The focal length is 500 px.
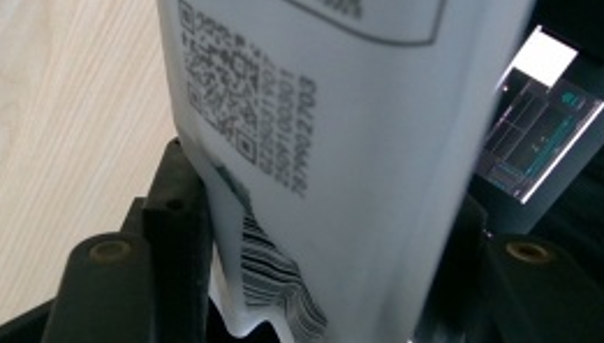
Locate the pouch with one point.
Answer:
(334, 70)

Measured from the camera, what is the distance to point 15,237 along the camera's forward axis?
0.300m

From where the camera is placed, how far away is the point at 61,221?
0.340 meters

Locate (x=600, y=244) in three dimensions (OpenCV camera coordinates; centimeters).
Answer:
(90.6, 21.9, 166.8)

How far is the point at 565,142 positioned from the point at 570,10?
0.305 m

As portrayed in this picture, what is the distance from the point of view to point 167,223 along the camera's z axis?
7.7cm

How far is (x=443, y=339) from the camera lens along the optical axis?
3.38 inches

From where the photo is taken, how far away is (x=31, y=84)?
9.20 inches

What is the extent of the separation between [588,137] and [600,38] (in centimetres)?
22.9

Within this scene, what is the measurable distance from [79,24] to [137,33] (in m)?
0.050

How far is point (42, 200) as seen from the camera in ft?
0.994

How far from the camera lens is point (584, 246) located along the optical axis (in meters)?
1.680

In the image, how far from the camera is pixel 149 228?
0.077 meters

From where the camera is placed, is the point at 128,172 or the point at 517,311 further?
the point at 128,172

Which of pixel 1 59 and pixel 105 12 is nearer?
pixel 1 59

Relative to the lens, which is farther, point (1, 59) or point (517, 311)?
point (1, 59)

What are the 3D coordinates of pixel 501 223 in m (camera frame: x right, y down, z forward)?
(0.507, 0.131, 1.374)
